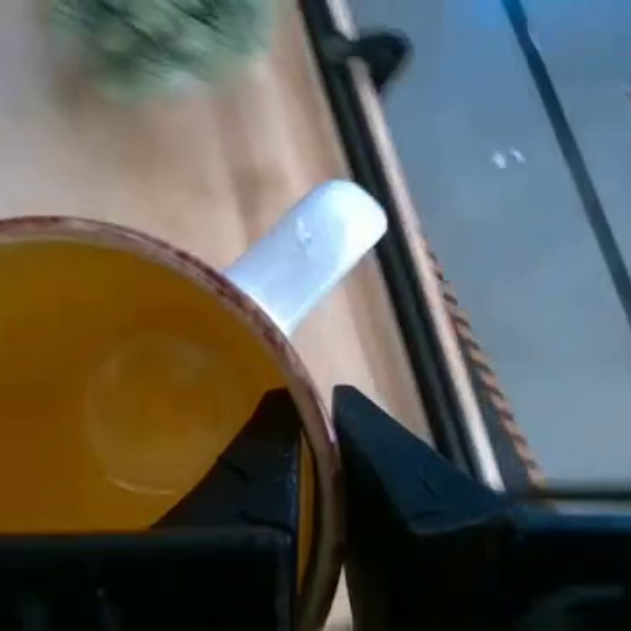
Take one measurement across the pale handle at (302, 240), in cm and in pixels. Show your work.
Actual size ≈ 1.8 cm
Opposite edges: (281, 219), (341, 278)
Apparent size = √((341 - 281)² + (278 - 219)²) = 84 px
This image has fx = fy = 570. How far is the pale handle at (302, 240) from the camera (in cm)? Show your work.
Depth = focal length × actual size / apparent size = 570 × 1.8 / 84 = 12.2 cm
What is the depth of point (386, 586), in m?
0.065
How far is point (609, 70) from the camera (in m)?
1.896
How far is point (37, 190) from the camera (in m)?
0.362
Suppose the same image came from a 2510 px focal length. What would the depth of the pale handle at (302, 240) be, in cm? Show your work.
Depth = focal length × actual size / apparent size = 2510 × 1.8 / 84 = 53.8 cm
